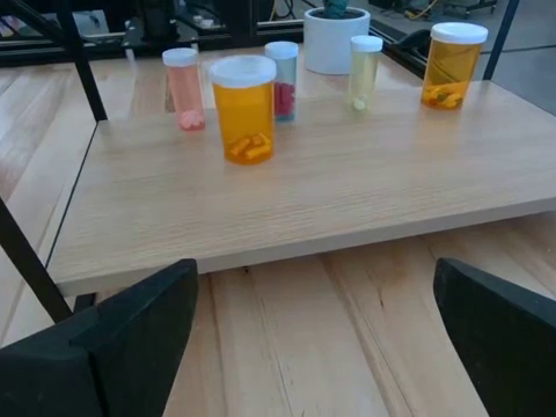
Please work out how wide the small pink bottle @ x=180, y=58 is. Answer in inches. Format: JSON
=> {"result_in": 0.9}
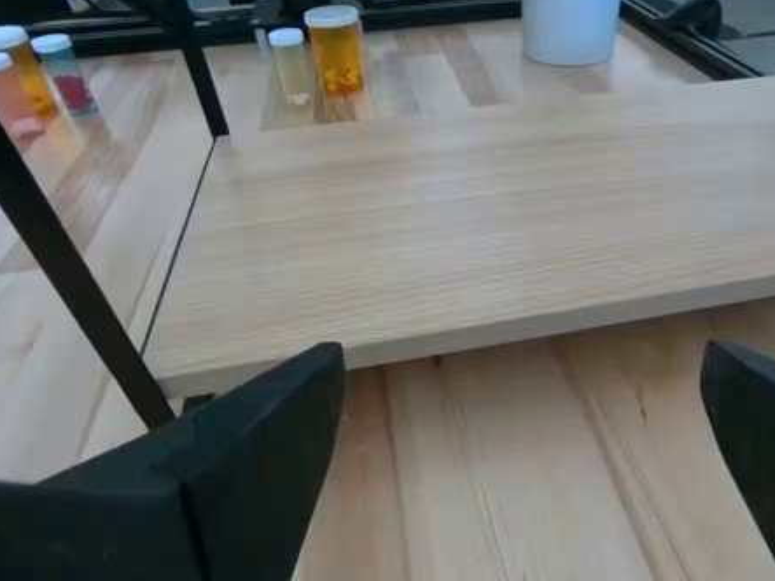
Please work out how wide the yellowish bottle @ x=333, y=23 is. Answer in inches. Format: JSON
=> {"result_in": 1.8}
